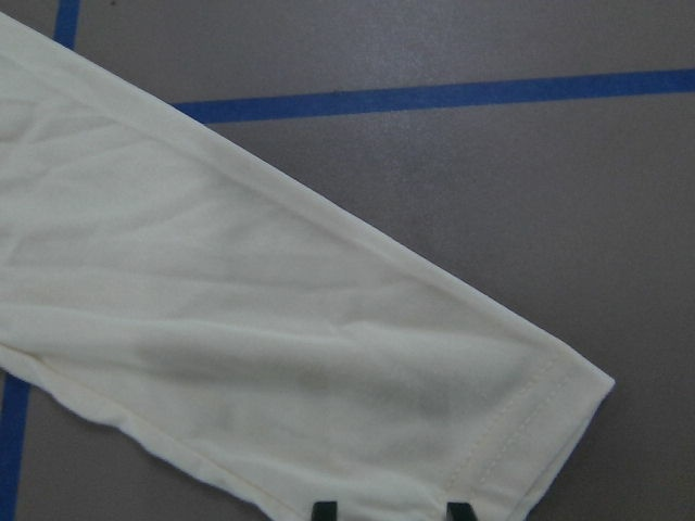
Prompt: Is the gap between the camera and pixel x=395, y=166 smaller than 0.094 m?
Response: no

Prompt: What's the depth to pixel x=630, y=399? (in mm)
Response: ~168 mm

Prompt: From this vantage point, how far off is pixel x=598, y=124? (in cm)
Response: ~19.3 cm

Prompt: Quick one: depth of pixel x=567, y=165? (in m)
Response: ~0.189 m

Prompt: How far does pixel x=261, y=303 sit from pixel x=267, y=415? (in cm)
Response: ~3.9 cm

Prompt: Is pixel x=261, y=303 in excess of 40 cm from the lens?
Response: no

